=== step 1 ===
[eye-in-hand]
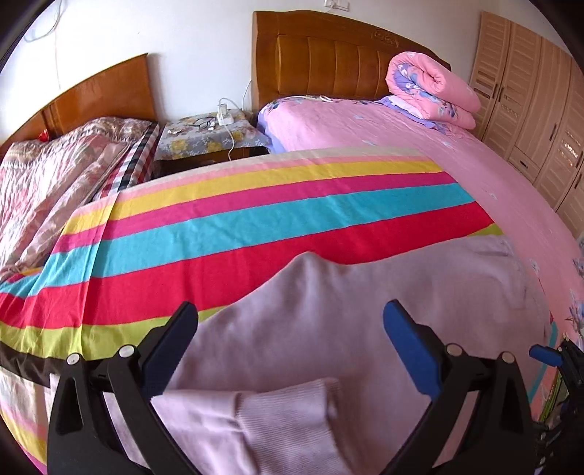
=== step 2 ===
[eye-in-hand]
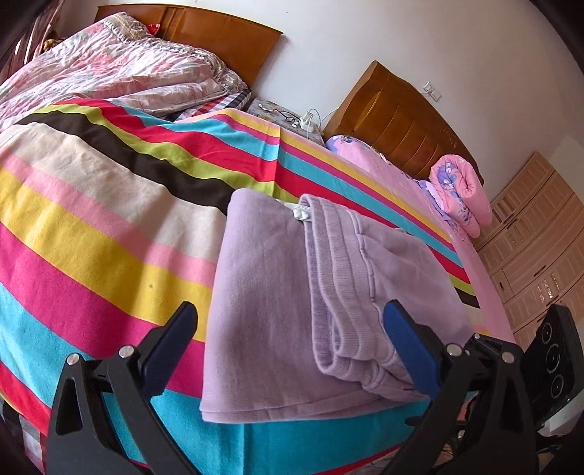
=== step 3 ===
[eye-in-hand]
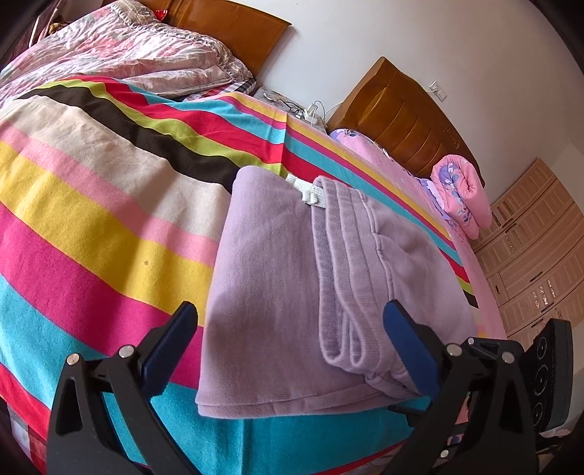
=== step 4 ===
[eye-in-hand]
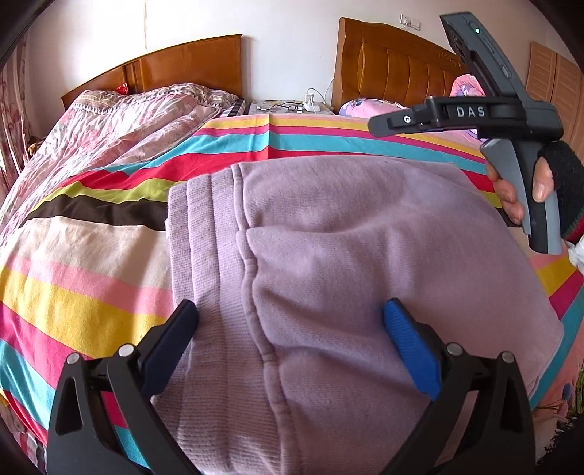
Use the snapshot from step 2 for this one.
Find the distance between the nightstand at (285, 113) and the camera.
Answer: 126.9 cm.
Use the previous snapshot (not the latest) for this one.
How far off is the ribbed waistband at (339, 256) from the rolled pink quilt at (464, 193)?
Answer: 160.8 cm.
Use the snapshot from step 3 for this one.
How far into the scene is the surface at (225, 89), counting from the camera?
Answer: 85.3 cm.
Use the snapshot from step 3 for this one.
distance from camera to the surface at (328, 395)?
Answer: 11.8 cm.
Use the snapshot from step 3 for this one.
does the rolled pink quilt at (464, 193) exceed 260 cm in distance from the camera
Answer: No.
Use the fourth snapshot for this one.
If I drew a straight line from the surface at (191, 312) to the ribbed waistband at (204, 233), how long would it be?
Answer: 4.7 cm.
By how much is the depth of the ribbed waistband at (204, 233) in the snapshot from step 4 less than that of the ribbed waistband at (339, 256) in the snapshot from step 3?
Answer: 5.6 cm.
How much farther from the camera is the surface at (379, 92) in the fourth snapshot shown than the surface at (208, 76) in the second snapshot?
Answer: 22.4 cm.
